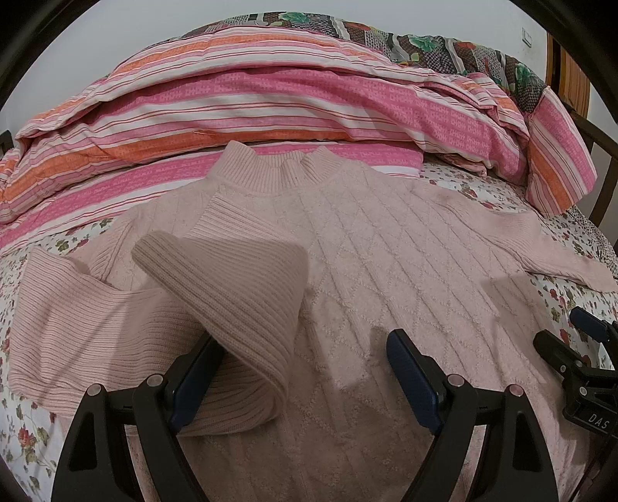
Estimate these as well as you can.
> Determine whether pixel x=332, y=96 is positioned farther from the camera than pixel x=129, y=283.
Yes
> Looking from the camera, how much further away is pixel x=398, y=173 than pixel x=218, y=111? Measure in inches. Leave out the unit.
1.8
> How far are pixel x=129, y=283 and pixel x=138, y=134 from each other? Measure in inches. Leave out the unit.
9.0
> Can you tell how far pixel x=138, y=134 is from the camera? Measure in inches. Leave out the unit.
8.9
